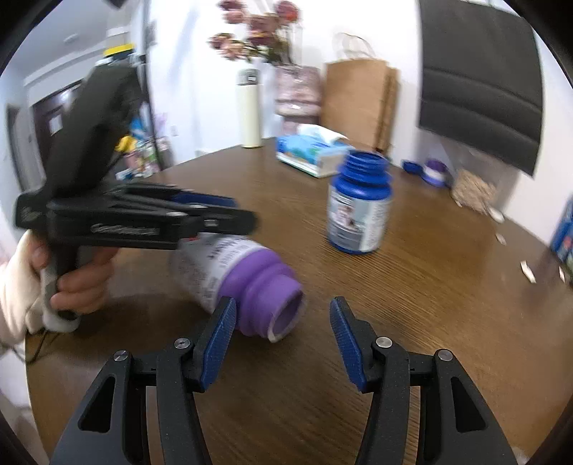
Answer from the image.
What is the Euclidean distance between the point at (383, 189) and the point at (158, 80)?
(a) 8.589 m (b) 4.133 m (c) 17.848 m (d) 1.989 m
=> d
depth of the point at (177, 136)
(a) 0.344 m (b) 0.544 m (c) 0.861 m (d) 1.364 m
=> d
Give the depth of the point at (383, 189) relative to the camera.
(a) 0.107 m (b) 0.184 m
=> b
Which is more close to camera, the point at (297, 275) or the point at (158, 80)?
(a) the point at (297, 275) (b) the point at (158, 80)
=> a
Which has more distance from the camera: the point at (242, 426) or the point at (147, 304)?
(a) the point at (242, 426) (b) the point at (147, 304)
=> b
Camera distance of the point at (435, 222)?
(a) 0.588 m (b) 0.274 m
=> b
